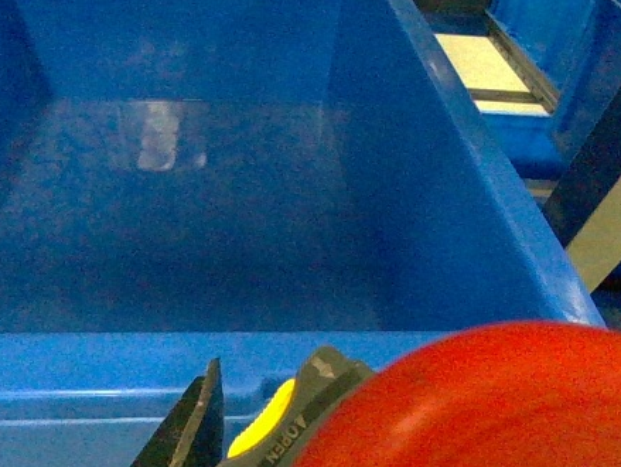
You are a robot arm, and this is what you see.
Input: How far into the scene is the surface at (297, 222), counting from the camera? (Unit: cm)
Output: 48.6
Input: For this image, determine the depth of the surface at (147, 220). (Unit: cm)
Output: 47.3
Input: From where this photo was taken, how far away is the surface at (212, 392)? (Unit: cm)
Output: 8.4
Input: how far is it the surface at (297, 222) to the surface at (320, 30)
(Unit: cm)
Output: 21.5
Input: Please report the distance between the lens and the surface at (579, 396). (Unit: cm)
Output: 6.2
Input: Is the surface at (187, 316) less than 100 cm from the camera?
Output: yes
